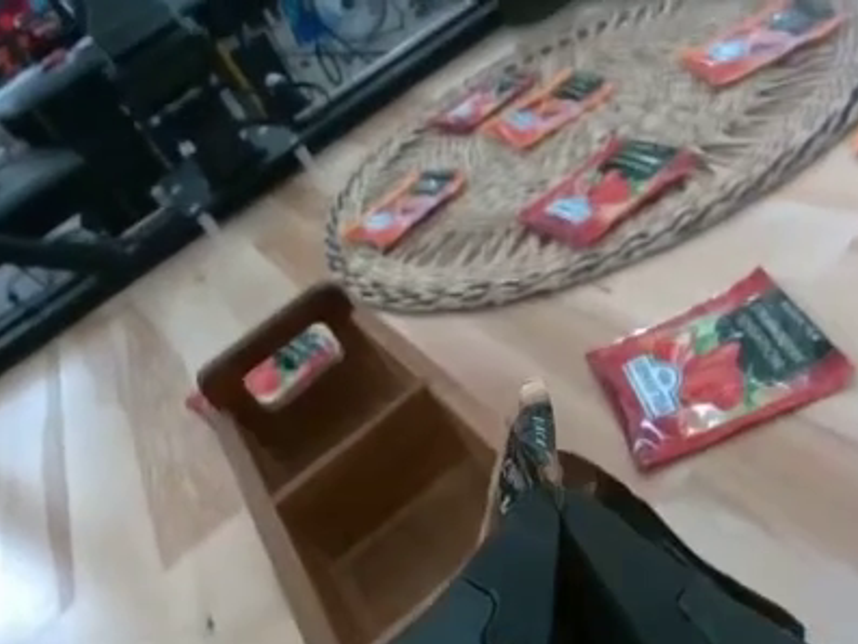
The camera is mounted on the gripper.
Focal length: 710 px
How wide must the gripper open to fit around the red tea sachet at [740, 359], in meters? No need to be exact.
0.07 m
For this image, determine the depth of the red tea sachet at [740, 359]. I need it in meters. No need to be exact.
0.25 m
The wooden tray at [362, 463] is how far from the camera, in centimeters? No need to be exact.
24 cm
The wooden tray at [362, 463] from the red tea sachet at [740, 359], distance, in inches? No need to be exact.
5 in
